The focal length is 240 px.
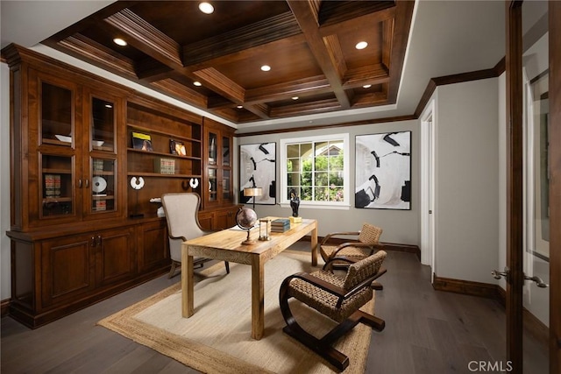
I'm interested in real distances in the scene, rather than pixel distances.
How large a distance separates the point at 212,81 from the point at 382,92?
2582mm

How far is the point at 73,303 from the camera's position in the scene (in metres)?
2.36

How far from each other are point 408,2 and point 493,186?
213cm

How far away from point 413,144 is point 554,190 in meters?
3.83

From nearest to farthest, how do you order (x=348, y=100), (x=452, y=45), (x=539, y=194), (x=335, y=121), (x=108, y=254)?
(x=539, y=194)
(x=452, y=45)
(x=108, y=254)
(x=348, y=100)
(x=335, y=121)

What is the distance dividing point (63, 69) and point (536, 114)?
3693mm

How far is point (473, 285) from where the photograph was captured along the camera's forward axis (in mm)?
2674

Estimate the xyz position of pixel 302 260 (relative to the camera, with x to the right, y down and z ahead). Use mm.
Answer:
(364, 1199, 3863)

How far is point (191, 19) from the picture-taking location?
213 centimetres

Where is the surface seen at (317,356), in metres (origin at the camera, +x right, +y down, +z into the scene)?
(0.27, 1.25, 1.74)

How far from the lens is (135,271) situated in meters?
2.96

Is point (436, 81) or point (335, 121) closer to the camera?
point (436, 81)

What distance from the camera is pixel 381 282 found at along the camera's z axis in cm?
304

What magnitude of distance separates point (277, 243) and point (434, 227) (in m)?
2.07

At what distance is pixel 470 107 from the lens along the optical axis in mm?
2670

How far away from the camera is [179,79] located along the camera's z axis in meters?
3.32

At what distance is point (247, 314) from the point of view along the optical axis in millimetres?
2281

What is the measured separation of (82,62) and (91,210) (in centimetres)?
160

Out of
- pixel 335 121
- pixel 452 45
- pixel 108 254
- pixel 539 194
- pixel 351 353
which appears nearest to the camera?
pixel 539 194

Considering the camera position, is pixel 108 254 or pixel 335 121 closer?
pixel 108 254

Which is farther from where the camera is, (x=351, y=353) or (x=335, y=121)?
(x=335, y=121)

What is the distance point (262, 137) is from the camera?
18.1 ft

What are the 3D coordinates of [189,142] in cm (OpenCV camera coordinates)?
(-168, -83, 439)
